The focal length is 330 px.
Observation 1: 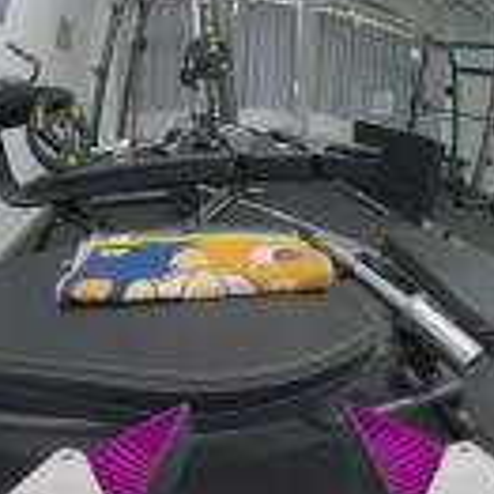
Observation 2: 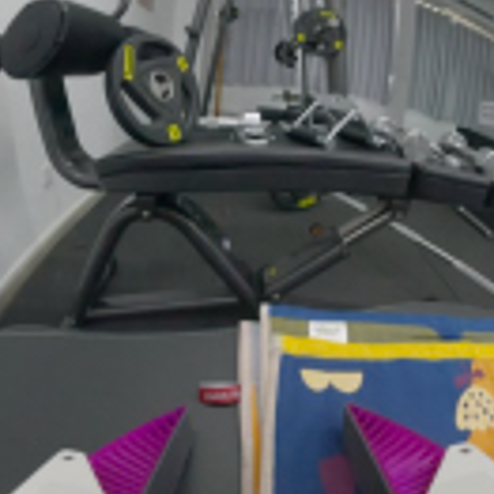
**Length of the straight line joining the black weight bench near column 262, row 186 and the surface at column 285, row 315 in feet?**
approx. 1.2 ft

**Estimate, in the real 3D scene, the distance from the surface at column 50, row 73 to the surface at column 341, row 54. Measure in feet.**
approx. 6.3 ft

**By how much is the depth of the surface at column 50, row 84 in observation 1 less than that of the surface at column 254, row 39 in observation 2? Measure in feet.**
5.2 ft

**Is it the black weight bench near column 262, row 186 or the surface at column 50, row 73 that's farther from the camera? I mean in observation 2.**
the black weight bench near column 262, row 186

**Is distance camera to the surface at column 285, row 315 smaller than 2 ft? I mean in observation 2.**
yep

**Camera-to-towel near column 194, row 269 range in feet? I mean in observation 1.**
approx. 1.4 ft

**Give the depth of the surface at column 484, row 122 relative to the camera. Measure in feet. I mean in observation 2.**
approx. 7.3 ft

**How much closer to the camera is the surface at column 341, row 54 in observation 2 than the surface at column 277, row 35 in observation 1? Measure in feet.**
8.2 ft

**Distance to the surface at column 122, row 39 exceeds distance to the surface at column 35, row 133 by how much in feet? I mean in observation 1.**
approx. 8.9 ft

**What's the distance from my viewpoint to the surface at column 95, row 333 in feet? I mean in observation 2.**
approx. 0.9 ft

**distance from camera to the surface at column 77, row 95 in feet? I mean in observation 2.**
approx. 5.0 ft

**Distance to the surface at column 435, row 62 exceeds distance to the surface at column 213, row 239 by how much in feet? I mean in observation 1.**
approx. 12.0 ft

